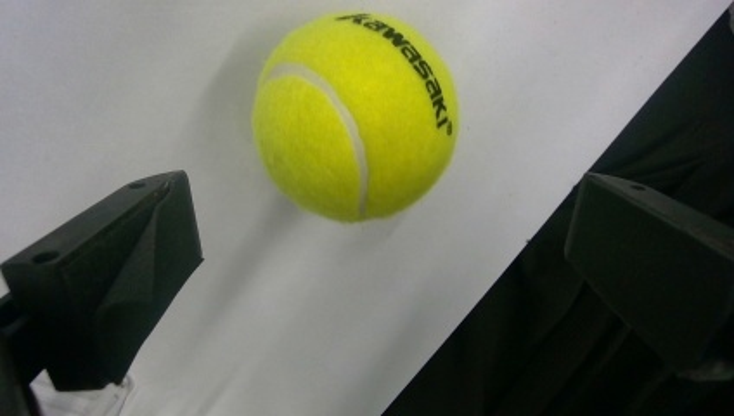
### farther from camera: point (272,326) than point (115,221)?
Yes

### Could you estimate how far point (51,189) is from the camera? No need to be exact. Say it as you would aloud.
Five inches

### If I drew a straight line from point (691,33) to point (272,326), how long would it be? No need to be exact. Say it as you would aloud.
Ten inches

